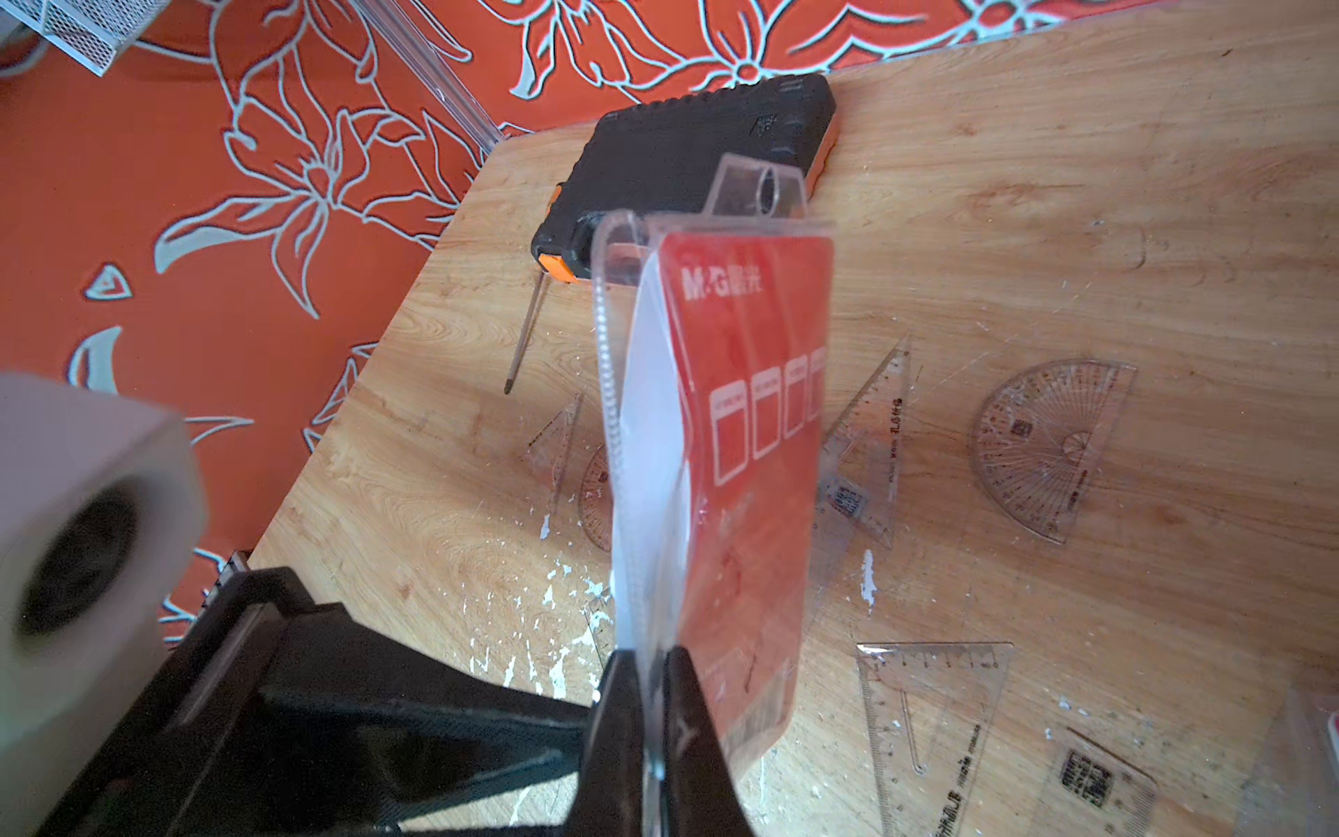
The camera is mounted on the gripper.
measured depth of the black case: 42.3 cm
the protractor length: 9.1 cm
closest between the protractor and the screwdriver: the protractor
